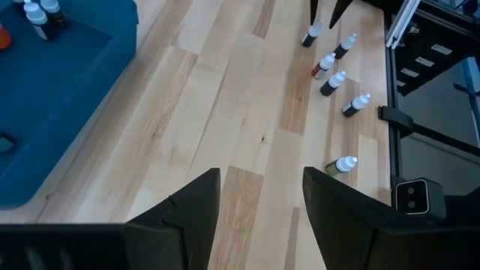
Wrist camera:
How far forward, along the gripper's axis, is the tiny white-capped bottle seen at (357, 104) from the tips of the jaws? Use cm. 25.0cm
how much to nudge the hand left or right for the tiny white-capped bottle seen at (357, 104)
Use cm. right: 15.7cm
